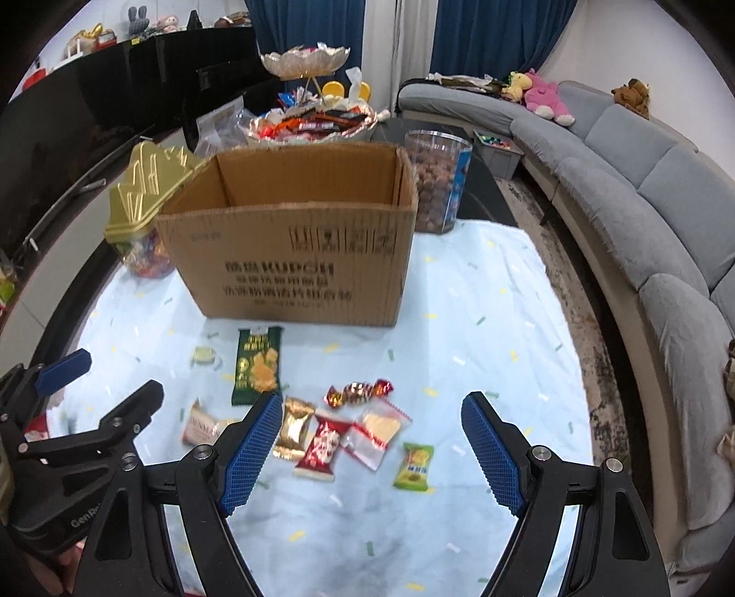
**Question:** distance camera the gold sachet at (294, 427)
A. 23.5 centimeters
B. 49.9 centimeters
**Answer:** A.

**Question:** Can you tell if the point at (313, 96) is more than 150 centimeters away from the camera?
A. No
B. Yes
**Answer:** A.

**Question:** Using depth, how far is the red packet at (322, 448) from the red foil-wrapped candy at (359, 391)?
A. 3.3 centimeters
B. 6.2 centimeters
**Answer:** B.

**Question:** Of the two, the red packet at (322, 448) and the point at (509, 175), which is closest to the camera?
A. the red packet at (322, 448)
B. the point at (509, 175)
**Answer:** A.

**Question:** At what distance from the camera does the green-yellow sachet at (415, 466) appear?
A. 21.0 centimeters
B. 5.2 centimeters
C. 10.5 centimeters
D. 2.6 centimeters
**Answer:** A.

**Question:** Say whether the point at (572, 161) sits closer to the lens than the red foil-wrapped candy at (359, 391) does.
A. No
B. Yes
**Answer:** A.

